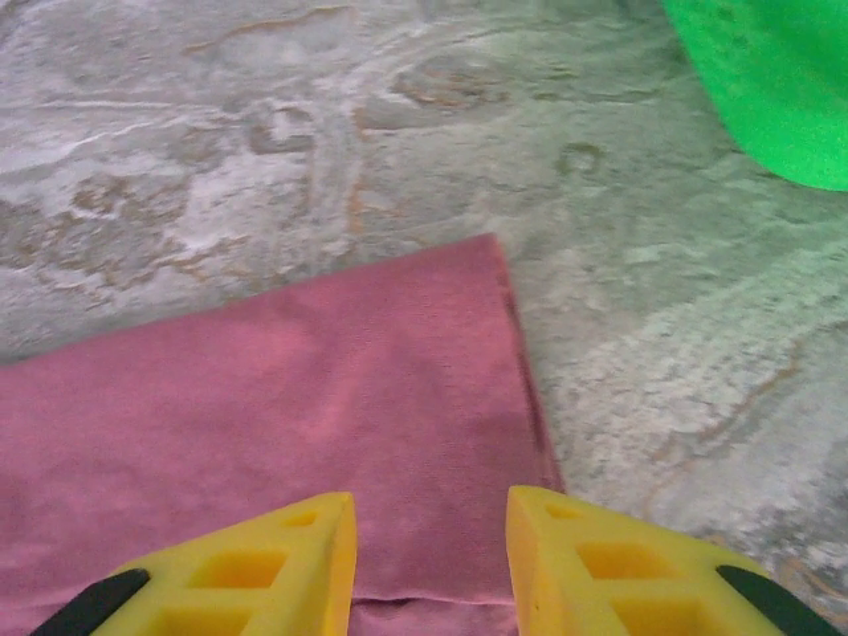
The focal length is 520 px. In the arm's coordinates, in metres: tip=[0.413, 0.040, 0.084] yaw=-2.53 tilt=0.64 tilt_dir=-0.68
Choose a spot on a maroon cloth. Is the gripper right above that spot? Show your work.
Maroon cloth: pixel (372, 380)
Spot straight below the gripper: (472, 470)
Error right in the picture ≈ -0.028 m
Error up in the picture ≈ 0.027 m
Picture right, in the arm's axes = (cos(yaw), sin(yaw)) = (cos(-2.53), sin(-2.53)) = (-0.819, -0.574)
Picture up, in the arm's axes = (-sin(yaw), cos(yaw)) = (0.574, -0.819)
Move = error right × picture right + error up × picture up = -0.028 × (-0.819, -0.574) + 0.027 × (0.574, -0.819) = (0.038, -0.006) m
Target = tip + move = (0.413, 0.040) + (0.038, -0.006) = (0.451, 0.034) m
Distance to move = √(0.038² + (-0.006)²) = 0.038 m
Lined up (within 0.02 m)? 0.038 ≥ 0.02, so no
